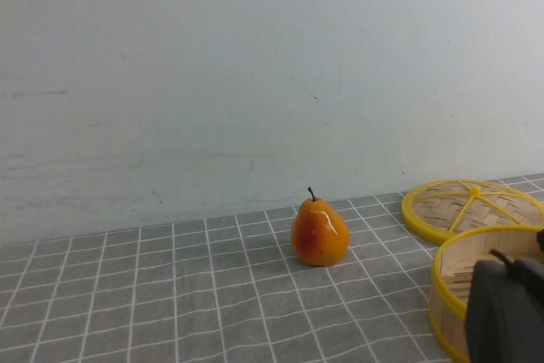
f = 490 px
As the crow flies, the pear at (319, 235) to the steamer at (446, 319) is 19.2 cm.
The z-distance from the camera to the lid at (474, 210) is 74.1 cm.
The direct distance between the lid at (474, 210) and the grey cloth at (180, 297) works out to 43.8 cm.
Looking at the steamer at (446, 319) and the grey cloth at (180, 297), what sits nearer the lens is the steamer.
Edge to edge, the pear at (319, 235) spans 7.8 cm.
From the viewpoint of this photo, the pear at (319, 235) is 61.2 cm away.
